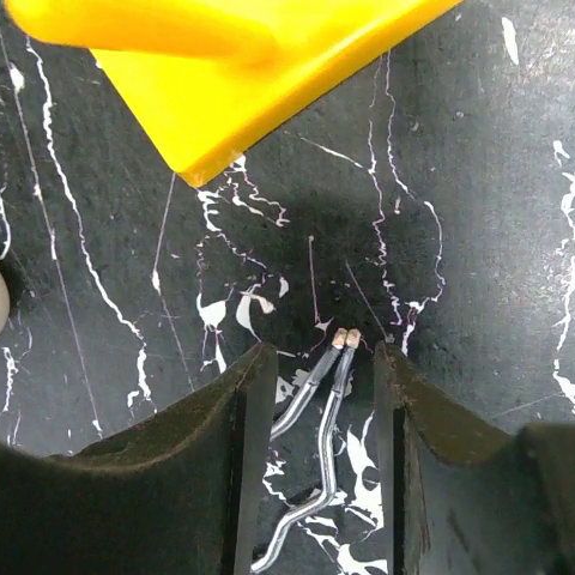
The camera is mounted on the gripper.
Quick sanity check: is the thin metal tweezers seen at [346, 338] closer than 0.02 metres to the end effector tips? yes
